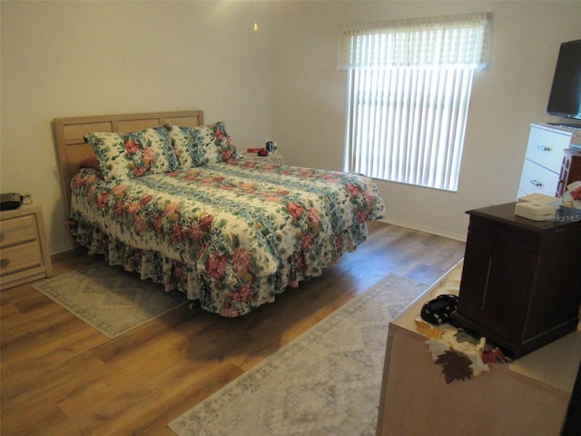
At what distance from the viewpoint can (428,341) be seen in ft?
3.58

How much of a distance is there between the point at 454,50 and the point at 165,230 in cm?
291

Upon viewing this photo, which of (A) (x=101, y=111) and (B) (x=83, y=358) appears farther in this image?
(A) (x=101, y=111)

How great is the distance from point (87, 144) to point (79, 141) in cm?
8

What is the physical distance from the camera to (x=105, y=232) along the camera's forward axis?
2941mm

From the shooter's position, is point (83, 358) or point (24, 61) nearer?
point (83, 358)

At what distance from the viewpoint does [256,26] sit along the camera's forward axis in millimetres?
3953

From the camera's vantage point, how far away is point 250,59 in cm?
465

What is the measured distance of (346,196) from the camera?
2.90 m

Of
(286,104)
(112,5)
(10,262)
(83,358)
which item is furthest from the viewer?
(286,104)

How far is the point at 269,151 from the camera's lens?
4527 mm

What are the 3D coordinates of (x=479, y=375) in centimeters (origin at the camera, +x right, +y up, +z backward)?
(48, -40, -103)

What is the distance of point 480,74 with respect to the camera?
348 centimetres

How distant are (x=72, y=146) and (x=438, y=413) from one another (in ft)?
10.7

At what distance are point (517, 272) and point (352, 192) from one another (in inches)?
79.3

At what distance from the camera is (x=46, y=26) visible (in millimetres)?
3020

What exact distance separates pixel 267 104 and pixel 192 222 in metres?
3.05

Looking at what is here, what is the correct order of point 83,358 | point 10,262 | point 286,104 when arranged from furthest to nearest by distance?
1. point 286,104
2. point 10,262
3. point 83,358

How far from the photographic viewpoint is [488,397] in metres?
1.03

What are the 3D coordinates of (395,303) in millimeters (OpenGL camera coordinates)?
(712, -583, -2734)

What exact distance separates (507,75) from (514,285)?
300cm

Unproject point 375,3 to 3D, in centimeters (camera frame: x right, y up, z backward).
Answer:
(83, 211, -395)

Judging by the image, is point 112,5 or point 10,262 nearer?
point 10,262
